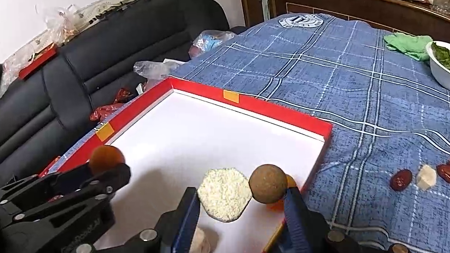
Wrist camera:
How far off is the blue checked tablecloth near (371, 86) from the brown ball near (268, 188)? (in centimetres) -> ~29.2 cm
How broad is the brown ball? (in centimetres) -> ~2.0 cm
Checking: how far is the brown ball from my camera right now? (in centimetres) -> ~11.1 cm
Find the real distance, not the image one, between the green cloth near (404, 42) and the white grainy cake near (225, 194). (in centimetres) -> ~55.1 cm
